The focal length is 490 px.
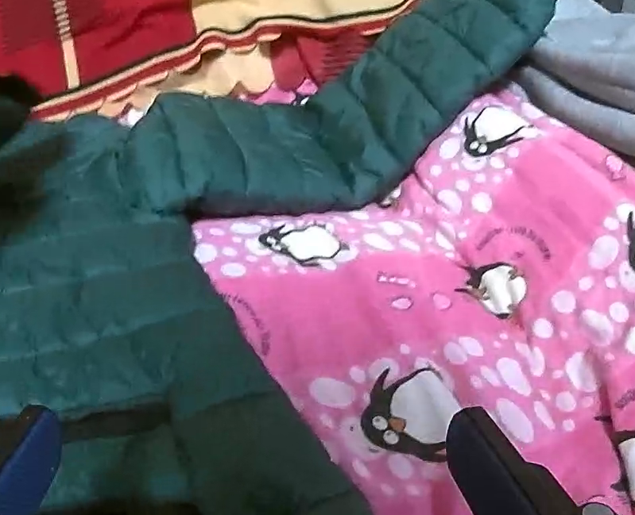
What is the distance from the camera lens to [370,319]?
0.242 metres

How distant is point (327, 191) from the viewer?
1.134 feet

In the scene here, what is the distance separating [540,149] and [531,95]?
0.089 m

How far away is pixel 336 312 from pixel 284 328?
1.18 inches

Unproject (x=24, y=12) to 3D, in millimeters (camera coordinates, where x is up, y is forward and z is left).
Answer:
(263, 397, 294)

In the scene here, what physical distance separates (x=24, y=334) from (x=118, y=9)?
0.385 metres

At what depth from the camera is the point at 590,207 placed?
0.244 meters

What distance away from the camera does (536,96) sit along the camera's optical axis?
13.32 inches

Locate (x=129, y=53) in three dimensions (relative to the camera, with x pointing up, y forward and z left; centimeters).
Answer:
(20.8, 43.6, 18.2)

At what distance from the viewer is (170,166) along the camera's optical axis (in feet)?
0.996

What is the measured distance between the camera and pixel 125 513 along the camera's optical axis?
0.413 feet

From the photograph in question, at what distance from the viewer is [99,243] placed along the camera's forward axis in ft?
0.820

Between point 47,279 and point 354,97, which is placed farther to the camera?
point 354,97

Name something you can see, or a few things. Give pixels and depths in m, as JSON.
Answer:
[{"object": "zip pocket", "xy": [116, 423], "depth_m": 0.154}, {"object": "pink penguin blanket", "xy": [520, 309], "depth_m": 0.257}, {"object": "jacket", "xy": [83, 317], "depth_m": 0.195}]

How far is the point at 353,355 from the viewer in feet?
0.726

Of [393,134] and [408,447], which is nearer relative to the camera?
[408,447]

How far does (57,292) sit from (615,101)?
14.21 inches
